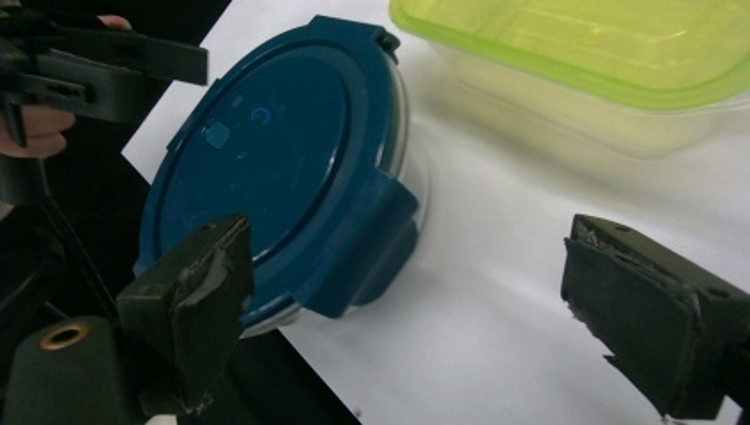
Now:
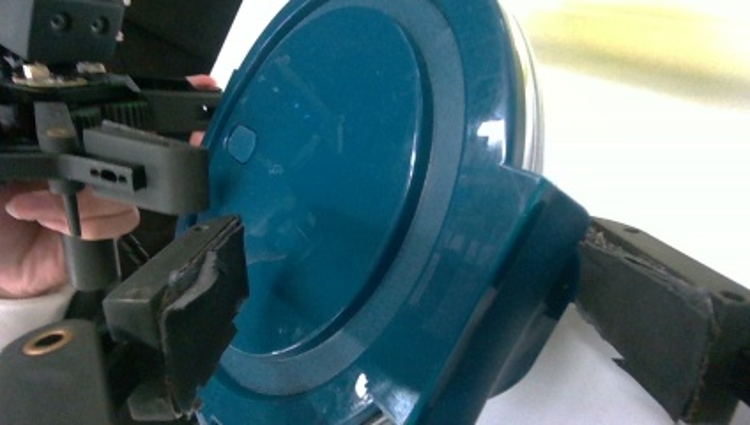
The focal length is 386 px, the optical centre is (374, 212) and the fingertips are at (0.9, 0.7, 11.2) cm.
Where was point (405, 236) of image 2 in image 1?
[319, 205]
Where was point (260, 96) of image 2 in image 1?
[236, 103]
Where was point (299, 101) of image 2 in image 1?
[266, 112]
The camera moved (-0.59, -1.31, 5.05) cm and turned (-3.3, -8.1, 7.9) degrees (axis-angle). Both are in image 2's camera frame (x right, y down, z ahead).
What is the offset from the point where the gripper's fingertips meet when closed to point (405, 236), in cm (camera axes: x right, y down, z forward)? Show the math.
Same point in image 1: (319, 205)
Lens distortion: small
Without the rotation = (319, 205) rotated by (3.3, 8.1, -7.9) degrees = (372, 187)
Disparity in y = 187 - 236 = -49 px
Pixels from centre = 187 - 212 = -25 px
Depth = (focal length · move down - pixels from centre · move ahead) / disparity = (386 · (-1.31) - (-25) · 5.05) / (-49) = (-505.66 - (-126.25)) / (-49) = -379.41 / (-49) = 7.7 cm
Right of the camera = (x - centre x) · depth / focal length = (405 - 374) · 7.7 / 386 = 0.6 cm
Down from the camera = (y - centre y) · depth / focal length = (236 - 212) · 7.7 / 386 = 0.5 cm
From the fingertips = (right, down, depth) - fingertips = (0.6, 0.5, 7.7) - (0.9, 0.7, 11.2) = (-0.3, -0.2, -3.5) cm
Would the fingertips close on that exact spot? maybe
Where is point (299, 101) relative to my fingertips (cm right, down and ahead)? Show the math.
Same point in image 1: (266, 112)
Lens distortion: small
Without the rotation = (266, 112) rotated by (3.3, 8.1, -7.9) degrees = (308, 103)
Disparity in x = 308 - 299 = 9 px, too small to triangulate
Depth ≈ 12.2 cm
Right of the camera = (x - centre x) · depth / focal length = (299 - 374) · 12.2 / 386 = -2.4 cm
Down from the camera = (y - centre y) · depth / focal length = (101 - 212) · 12.2 / 386 = -3.5 cm
From the fingertips = (right, down, depth) - fingertips = (-2.4, -3.5, 12.2) - (0.9, 0.7, 11.2) = (-3.3, -4.2, 1.0) cm
Would the fingertips close on that exact spot? no
